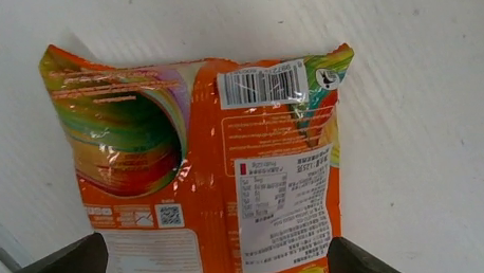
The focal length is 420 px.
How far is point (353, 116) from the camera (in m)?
0.200
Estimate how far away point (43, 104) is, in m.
0.205
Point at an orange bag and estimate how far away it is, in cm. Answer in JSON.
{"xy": [206, 160], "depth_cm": 17.6}
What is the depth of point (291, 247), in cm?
19.7
